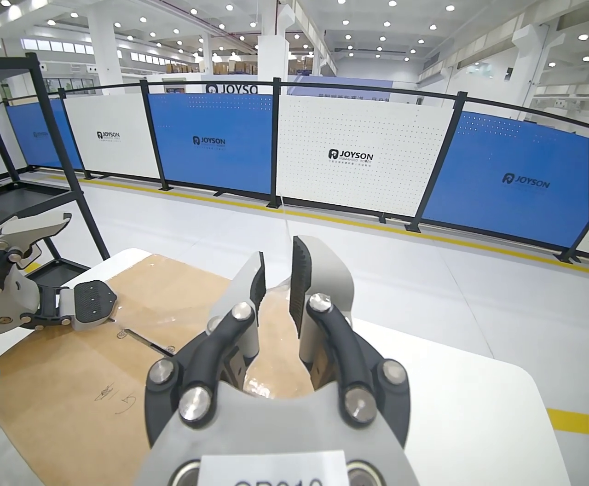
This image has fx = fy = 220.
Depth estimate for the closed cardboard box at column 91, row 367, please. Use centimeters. 20.9 centimeters
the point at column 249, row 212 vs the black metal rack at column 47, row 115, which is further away the point at column 249, row 212
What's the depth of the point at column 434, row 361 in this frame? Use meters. 0.390 meters
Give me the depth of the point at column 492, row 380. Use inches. 14.1 inches
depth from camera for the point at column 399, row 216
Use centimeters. 226.4 centimeters
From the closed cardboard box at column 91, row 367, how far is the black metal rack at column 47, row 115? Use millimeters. 666 millimeters
